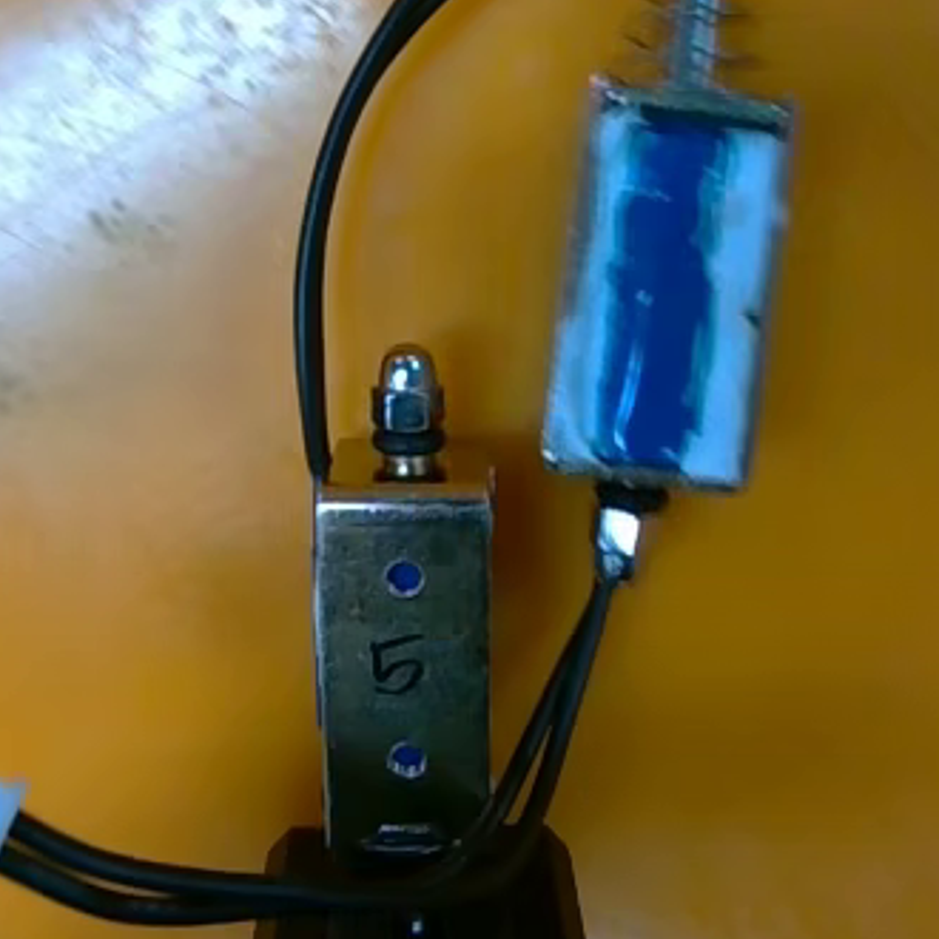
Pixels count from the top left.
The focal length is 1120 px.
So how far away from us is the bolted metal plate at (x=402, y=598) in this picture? ~0.087 meters
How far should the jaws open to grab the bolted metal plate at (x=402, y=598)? ~0.013 meters
